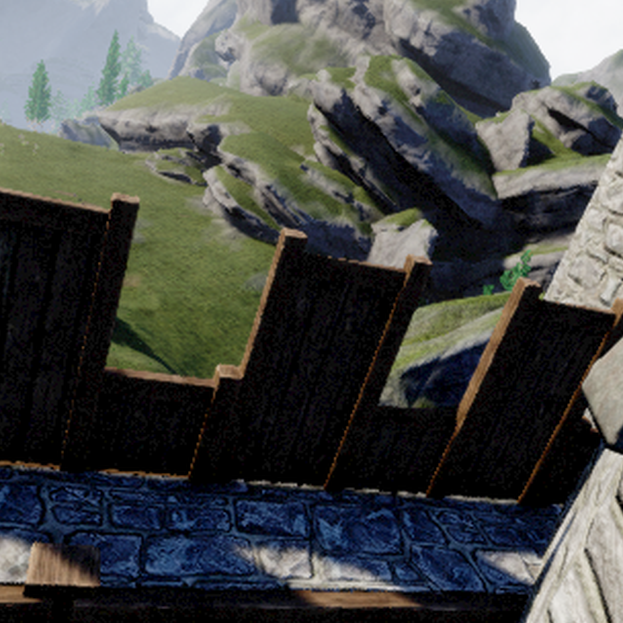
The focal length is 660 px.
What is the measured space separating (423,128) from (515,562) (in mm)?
47769

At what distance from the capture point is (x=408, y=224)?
165 feet

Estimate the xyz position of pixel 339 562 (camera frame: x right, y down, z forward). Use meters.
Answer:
(0.19, 1.75, 4.69)

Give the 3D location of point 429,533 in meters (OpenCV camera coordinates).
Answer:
(0.92, 1.73, 5.26)

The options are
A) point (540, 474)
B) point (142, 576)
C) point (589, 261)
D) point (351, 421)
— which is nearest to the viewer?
point (142, 576)

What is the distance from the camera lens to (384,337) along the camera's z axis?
4.78 m

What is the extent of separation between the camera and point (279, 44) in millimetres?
77190

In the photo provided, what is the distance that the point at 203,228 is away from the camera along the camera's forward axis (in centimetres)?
5001

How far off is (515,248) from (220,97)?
107 feet

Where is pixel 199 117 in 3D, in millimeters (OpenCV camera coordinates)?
(-11089, -19286, 63865)

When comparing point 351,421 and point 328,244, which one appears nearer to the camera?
point 351,421

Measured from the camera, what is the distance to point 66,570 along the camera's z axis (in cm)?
385

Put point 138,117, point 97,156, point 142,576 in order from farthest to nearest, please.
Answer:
point 138,117
point 97,156
point 142,576

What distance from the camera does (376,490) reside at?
18.1ft

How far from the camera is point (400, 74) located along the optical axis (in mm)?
51263

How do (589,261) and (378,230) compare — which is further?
(378,230)

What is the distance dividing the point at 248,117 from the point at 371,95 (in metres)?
15.2

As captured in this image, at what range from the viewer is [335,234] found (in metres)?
50.9

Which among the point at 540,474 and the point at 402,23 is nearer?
the point at 540,474

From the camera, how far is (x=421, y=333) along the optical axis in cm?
1467

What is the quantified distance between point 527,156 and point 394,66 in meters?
12.8

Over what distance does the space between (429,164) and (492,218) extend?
253 inches

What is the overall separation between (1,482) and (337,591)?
2356mm
